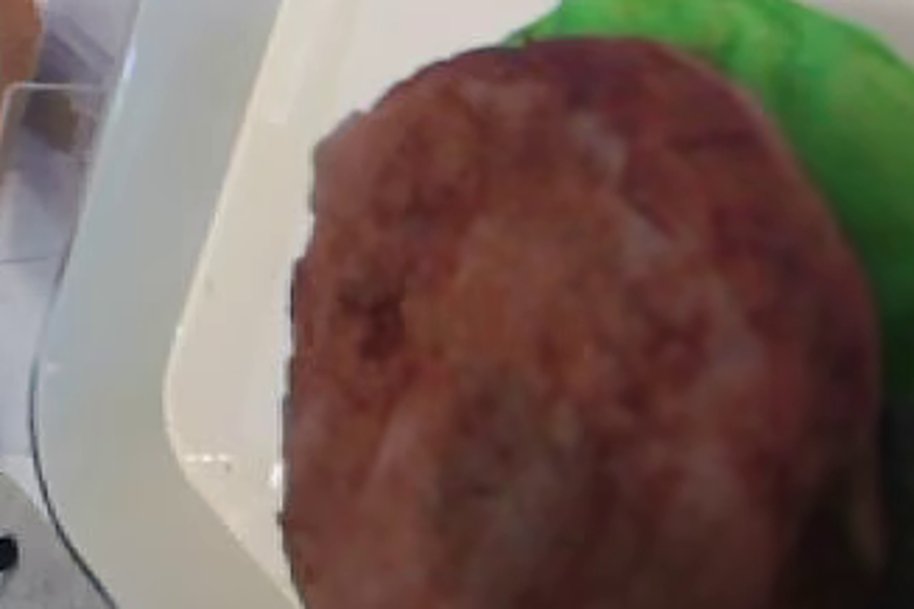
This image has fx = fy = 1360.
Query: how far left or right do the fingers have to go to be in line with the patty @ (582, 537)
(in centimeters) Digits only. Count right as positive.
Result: +1.5
